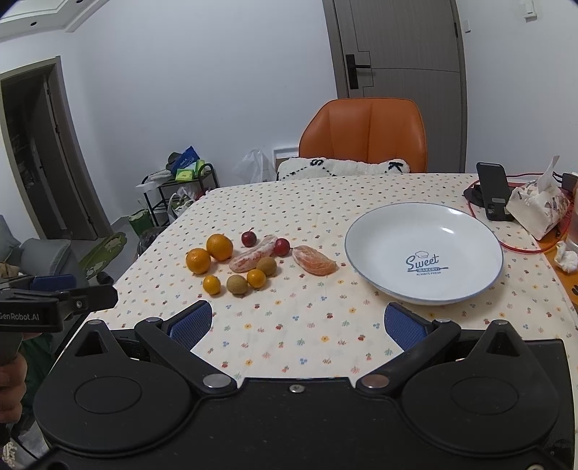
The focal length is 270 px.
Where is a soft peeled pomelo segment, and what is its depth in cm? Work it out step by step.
Pixel: (314, 261)
Opposite edges: (292, 248), (331, 273)
Span in pixels = √((331 - 292)² + (273 - 248)²) = 46 px
Physical span ≈ 6.4 cm
Depth = focal length × physical span / span in pixels = 270 × 6.4 / 46 = 37.6 cm
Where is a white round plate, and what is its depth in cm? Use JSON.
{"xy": [422, 253], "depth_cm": 33.9}
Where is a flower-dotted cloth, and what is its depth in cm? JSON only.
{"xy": [306, 325], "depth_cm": 28.1}
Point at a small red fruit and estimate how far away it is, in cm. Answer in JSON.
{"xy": [281, 247], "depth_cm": 38.9}
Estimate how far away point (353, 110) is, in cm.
88.4
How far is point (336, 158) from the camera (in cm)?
95.4
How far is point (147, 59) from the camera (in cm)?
155.0
